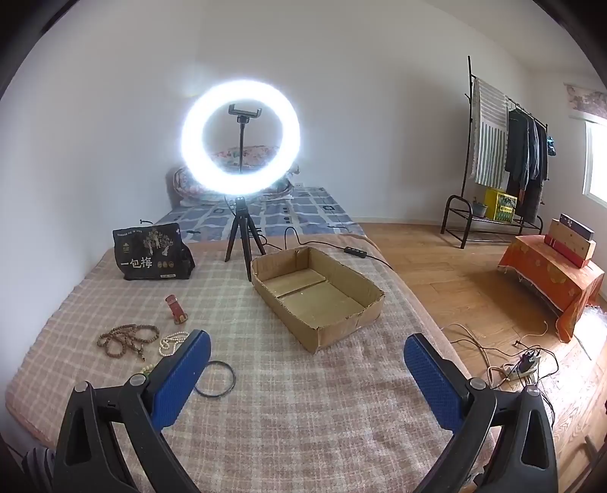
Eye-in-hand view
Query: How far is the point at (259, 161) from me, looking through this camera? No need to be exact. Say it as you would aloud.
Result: One hundred twenty centimetres
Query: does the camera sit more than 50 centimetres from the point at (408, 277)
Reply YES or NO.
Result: YES
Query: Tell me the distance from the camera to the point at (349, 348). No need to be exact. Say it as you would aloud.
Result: Thirty-eight centimetres
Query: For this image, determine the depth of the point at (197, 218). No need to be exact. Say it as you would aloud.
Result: One hundred six centimetres
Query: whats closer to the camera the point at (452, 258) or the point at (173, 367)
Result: The point at (173, 367)
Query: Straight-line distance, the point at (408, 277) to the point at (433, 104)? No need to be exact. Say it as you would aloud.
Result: One hundred sixty-three centimetres
